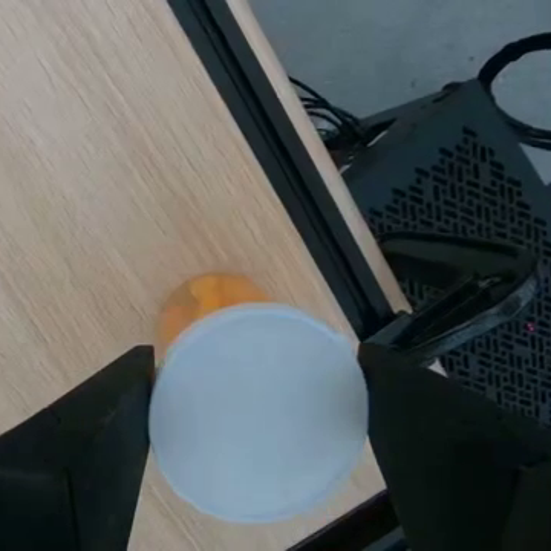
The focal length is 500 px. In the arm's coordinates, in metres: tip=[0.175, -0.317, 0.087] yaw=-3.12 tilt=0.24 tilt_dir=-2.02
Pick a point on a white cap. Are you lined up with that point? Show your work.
White cap: at (257, 404)
Spot straight below the gripper: (253, 362)
Error right in the image ≈ -0.002 m
Error up in the image ≈ -0.004 m
Image right, in the arm's axes = (cos(yaw), sin(yaw)) = (cos(-3.12), sin(-3.12)) = (-1.000, -0.022)
Image up, in the arm's axes = (-sin(yaw), cos(yaw)) = (0.022, -1.000)
Move = error right × image right + error up × image up = -0.002 × (-1.000, -0.022) + (-0.004) × (0.022, -1.000) = (0.002, 0.004) m
Goal = tip + move = (0.175, -0.317) + (0.002, 0.004) = (0.177, -0.313) m
Length of the move = √(0.002² + 0.004²) = 0.004 m
Lined up (within 0.02 m)? 0.004 < 0.02, so yes
